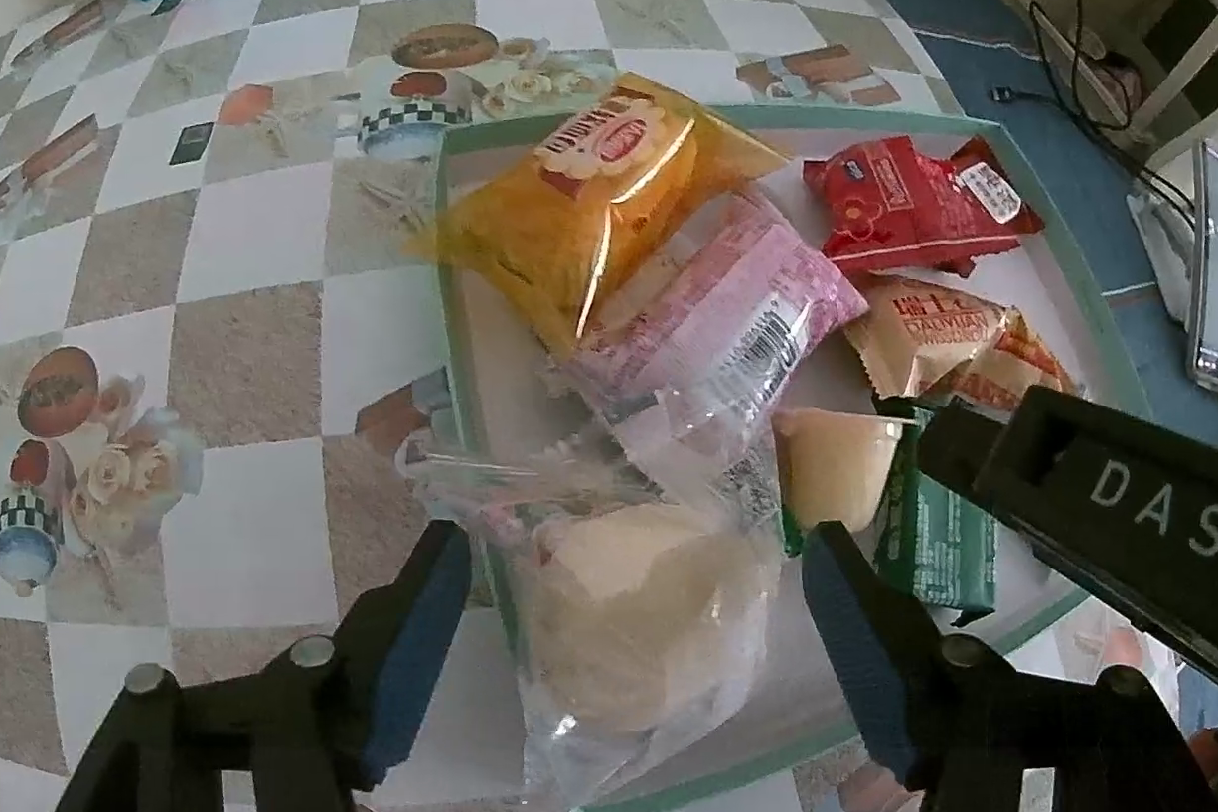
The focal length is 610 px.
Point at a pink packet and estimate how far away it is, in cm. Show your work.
Pixel: (747, 307)
Edges: (666, 286), (776, 397)
Size in the image = sqrt((776 - 666)^2 + (397 - 286)^2) = 156 px
True size: about 4.3 cm
Distance = focal length * true size / size in the image = 610 * 4.3 / 156 = 16.8 cm
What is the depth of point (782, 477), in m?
0.182
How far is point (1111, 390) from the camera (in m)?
0.236
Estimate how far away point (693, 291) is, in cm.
16.5
